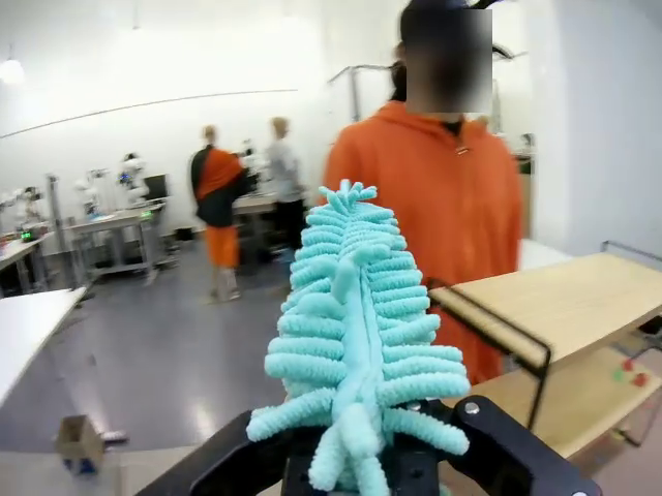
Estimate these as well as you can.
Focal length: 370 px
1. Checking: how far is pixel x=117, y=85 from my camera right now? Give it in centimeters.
I'd estimate 456.9 cm.
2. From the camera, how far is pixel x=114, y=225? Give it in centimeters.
That's 369.8 cm.
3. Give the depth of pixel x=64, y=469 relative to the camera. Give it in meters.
Roughly 1.413 m from the viewpoint.
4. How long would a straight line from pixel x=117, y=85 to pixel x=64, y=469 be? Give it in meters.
I'd say 5.381 m.
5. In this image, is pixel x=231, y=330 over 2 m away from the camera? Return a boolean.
True
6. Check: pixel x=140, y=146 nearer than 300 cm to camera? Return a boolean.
False
